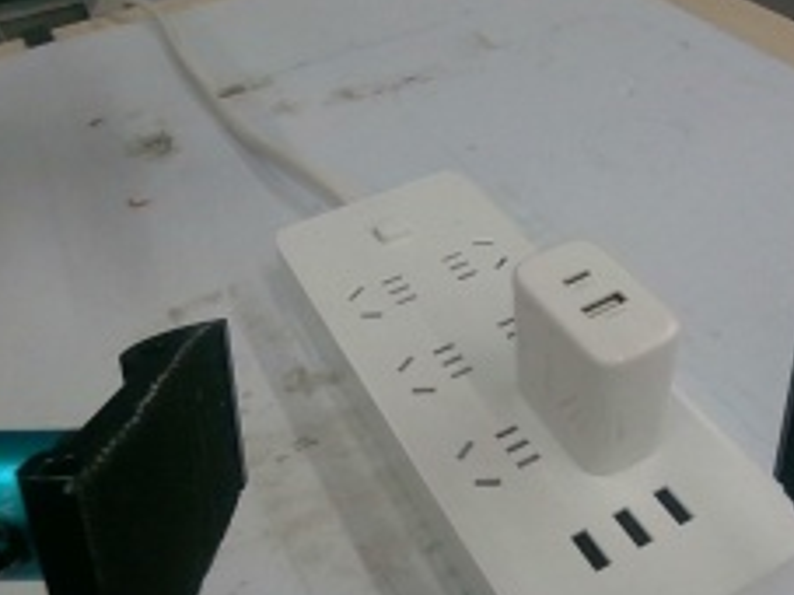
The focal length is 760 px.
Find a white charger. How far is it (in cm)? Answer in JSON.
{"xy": [596, 330], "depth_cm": 19.3}
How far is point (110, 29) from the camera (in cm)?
52.6
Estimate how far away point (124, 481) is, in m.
0.08
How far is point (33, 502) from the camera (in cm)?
7.2
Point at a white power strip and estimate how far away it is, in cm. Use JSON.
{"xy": [624, 561], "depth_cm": 20.4}
